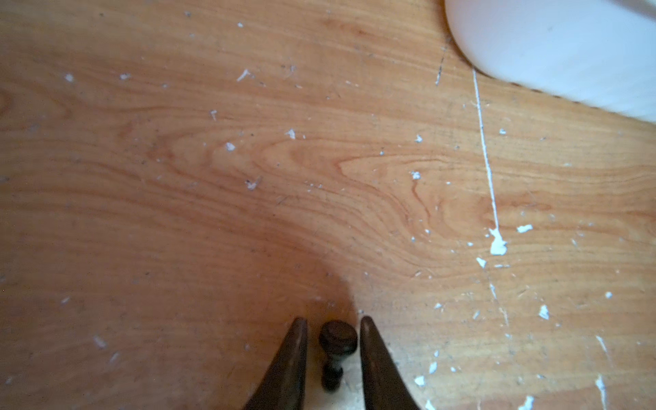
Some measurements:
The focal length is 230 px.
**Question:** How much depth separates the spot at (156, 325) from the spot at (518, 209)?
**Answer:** 4.3 cm

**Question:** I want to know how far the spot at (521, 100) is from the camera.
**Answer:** 13.6 cm

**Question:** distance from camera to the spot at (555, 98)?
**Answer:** 14.3 cm

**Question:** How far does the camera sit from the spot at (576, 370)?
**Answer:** 12.4 cm

